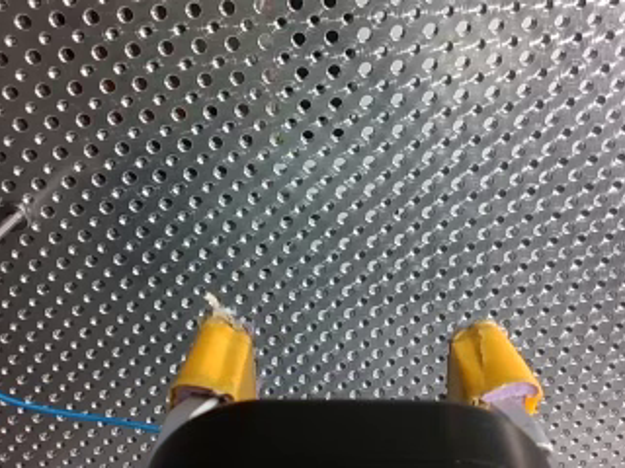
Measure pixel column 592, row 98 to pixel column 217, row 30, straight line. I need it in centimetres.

Roughly 24.0 centimetres in a straight line.

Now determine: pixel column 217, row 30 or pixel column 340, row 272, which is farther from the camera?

Pixel column 340, row 272 is farther.

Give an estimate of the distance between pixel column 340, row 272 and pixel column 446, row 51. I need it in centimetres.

Straight line: 16.8 centimetres.

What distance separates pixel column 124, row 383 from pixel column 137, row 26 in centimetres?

They're about 27.3 centimetres apart.

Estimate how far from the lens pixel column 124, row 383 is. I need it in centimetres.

Looks like 47.6 centimetres.

